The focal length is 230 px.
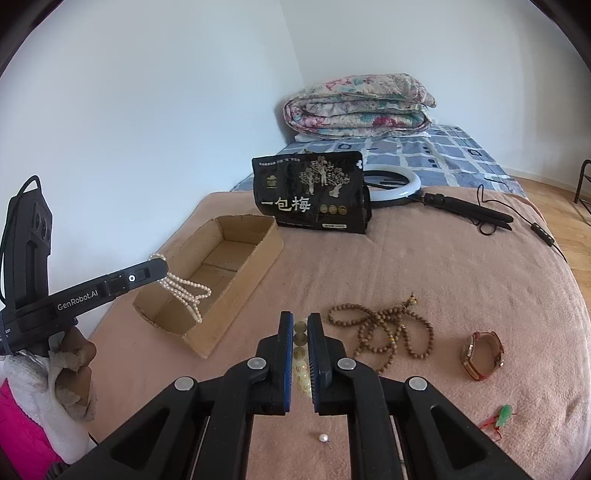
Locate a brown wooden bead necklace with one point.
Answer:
(381, 330)

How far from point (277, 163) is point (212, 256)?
9.16 inches

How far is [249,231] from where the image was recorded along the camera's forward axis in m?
0.460

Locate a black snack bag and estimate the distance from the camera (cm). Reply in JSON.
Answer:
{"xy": [313, 194], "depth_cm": 43.7}

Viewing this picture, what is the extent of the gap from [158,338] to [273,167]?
389mm

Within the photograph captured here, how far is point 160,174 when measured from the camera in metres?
0.563

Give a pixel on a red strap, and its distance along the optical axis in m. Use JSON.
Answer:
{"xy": [481, 355], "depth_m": 0.184}

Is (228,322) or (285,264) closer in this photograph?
(228,322)

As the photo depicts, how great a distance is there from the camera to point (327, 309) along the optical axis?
0.306 meters

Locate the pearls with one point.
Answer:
(184, 287)

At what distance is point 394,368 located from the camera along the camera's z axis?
0.214 meters

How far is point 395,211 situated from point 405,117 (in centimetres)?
76.2

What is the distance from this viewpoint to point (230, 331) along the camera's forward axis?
310 millimetres

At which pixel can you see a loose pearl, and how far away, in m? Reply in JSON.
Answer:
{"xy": [323, 437], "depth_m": 0.169}

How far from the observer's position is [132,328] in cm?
35.1

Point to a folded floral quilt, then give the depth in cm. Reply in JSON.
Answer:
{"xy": [358, 107], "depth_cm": 95.9}

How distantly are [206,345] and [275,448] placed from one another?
0.162 m

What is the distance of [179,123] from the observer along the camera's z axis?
0.594 meters

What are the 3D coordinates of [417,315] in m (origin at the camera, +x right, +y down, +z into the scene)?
(0.154, 0.093, 0.254)

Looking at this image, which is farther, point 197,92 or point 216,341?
point 197,92

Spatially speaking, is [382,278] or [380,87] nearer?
[382,278]

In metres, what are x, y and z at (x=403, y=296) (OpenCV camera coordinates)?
(0.148, 0.076, 0.289)

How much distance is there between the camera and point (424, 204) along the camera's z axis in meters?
0.443
